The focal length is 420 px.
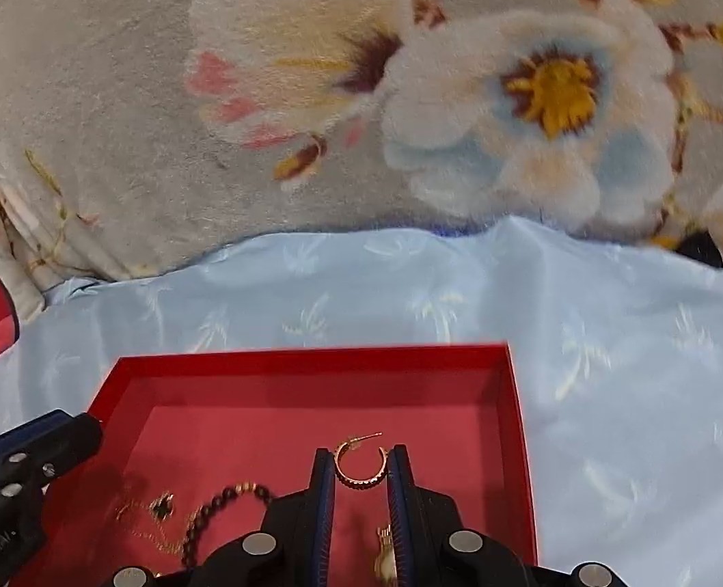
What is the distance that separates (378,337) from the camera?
272 millimetres

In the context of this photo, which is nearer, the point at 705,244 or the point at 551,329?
the point at 551,329

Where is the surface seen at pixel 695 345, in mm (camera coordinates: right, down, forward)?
(213, 23, 207)

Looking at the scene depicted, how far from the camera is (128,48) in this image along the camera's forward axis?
10.17 inches

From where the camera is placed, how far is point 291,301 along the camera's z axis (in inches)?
12.57

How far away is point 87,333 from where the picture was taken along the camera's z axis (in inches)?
13.79

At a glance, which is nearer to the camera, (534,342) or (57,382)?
(534,342)

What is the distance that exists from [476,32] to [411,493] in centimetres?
26.2

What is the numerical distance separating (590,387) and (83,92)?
1.476 feet

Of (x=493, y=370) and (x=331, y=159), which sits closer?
(x=493, y=370)

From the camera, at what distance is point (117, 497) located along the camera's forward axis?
212mm

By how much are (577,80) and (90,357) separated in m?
0.440

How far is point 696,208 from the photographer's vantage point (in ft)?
0.886

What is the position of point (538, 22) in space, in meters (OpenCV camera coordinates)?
(0.107, -0.174, 0.209)

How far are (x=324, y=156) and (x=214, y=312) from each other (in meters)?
0.152

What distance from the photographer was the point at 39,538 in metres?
0.076

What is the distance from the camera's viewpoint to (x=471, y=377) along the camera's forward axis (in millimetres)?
219
